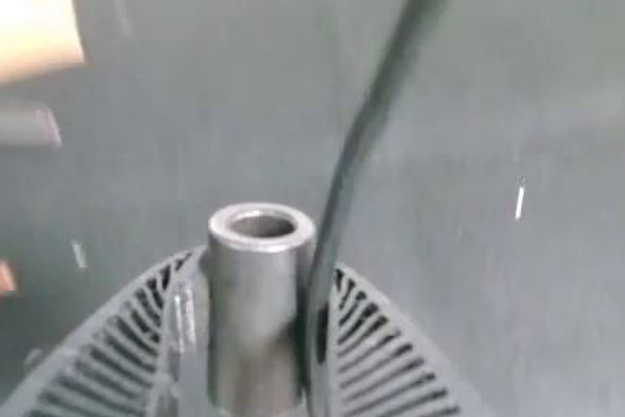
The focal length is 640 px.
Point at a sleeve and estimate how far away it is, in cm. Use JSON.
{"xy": [255, 320], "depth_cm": 11.7}
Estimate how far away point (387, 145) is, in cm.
33.0
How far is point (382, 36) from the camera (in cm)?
36.2
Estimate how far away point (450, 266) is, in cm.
29.7
